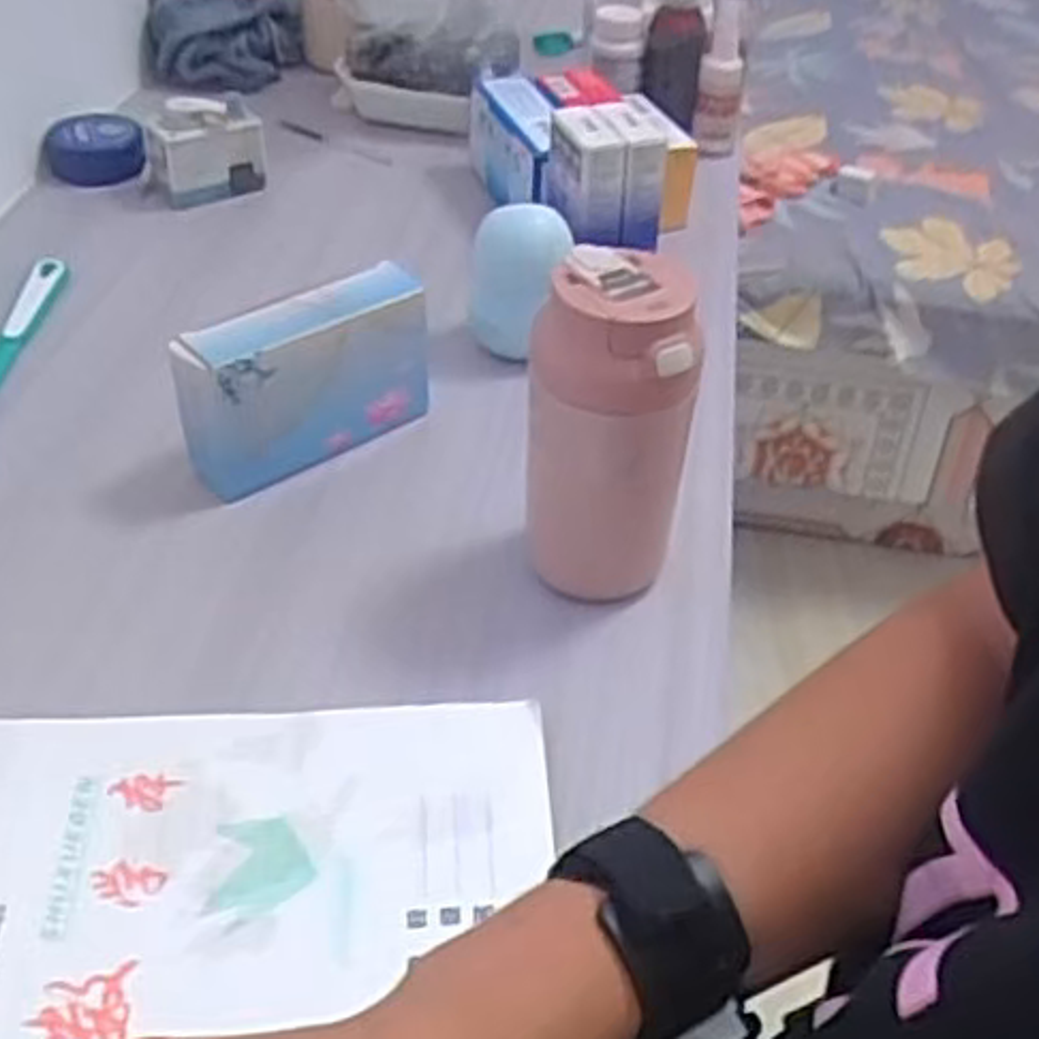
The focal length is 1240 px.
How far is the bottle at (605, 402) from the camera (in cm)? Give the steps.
Edges: (630, 249), (577, 601)
Real size ≈ 17.4 cm
Apparent size = √((630 - 577)² + (601 - 249)²) = 356 px
Depth = focal length · real size / apparent size = 1240 · 17.4 / 356 = 60.6 cm
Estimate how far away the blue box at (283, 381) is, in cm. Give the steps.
Edges: (181, 428), (427, 340)
Real size ≈ 14.6 cm
Apparent size = √((427 - 181)² + (428 - 340)²) = 261 px
Depth = focal length · real size / apparent size = 1240 · 14.6 / 261 = 69.4 cm
